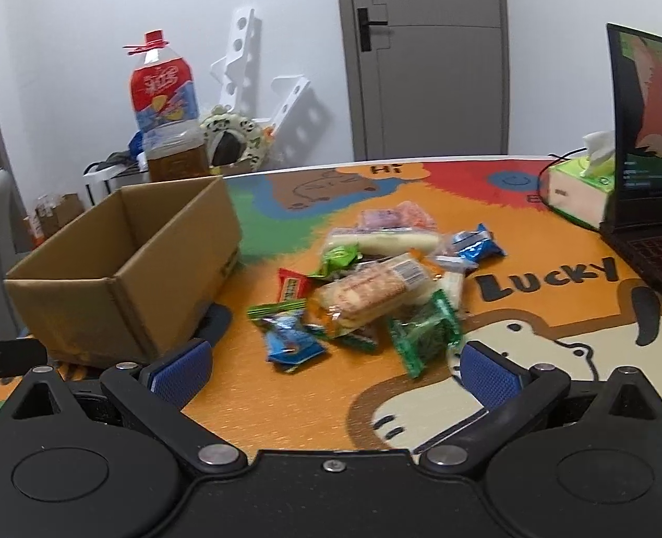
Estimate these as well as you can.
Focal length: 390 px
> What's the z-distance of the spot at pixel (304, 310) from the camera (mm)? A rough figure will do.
322
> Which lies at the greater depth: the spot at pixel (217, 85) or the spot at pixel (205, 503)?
spot at pixel (217, 85)
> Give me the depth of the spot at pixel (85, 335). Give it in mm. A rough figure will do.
262
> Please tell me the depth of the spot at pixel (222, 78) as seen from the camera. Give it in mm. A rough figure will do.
1769
